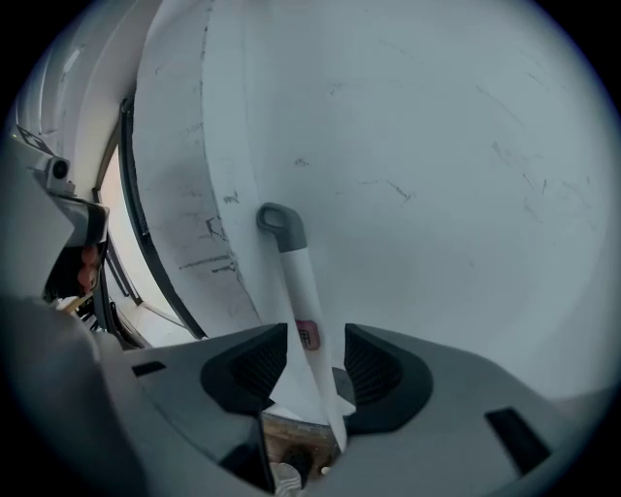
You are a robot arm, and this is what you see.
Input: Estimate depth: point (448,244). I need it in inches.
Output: 3.8 inches from the camera.
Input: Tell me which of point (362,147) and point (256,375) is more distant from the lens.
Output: It would be point (362,147).
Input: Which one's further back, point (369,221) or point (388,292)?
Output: Point (388,292) is the farther one.
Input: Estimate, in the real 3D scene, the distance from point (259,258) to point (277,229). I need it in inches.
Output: About 1.1 inches apart.
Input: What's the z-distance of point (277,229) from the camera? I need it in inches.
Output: Looks like 4.2 inches.
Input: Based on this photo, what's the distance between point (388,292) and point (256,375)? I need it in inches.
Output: I get 4.9 inches.
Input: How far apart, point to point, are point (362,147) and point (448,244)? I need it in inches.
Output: Estimated: 4.1 inches.
